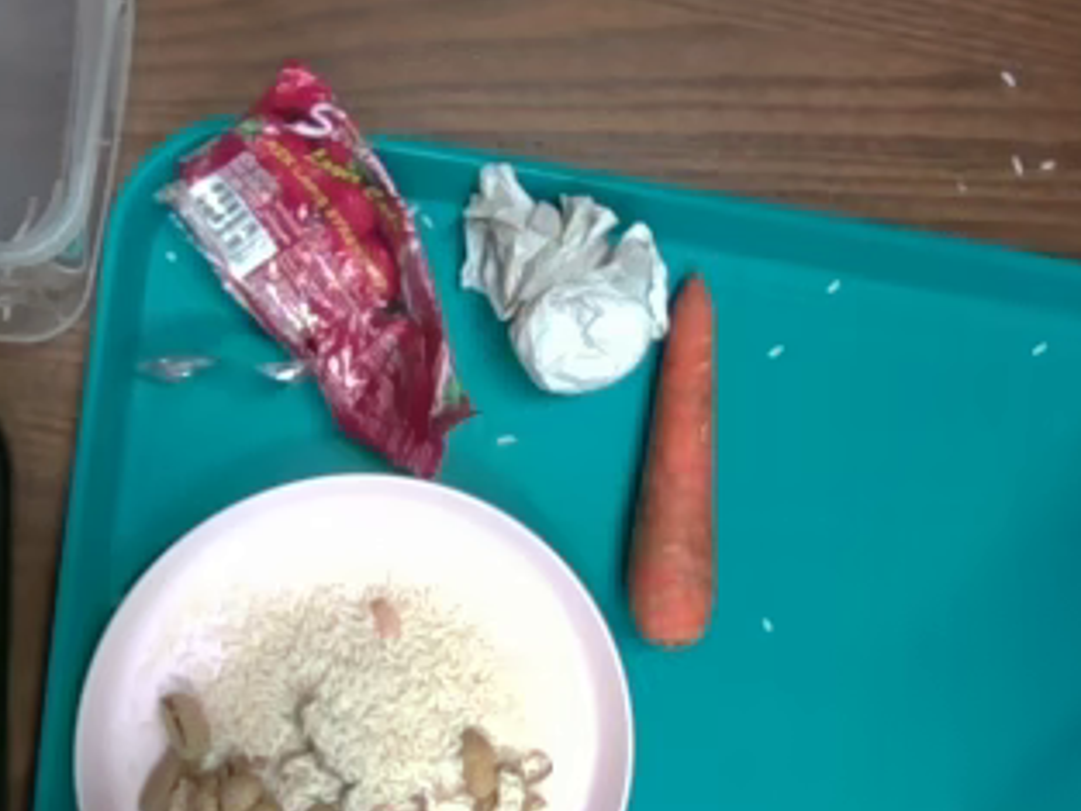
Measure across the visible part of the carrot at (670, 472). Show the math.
Actual size ≈ 12.1 cm
Opposite edges: (670, 301), (670, 647)
Size in the image = 647 - 301 = 346 px
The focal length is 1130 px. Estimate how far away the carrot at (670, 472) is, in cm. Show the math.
Distance from the camera = focal length × actual size / size in the image = 1130 × 12.1 / 346 = 39.5 cm
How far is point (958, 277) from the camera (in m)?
0.414
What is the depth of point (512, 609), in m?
0.387
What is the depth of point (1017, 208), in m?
0.425
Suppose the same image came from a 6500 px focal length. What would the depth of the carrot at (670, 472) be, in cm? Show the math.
Distance from the camera = focal length × actual size / size in the image = 6500 × 12.1 / 346 = 227.3 cm
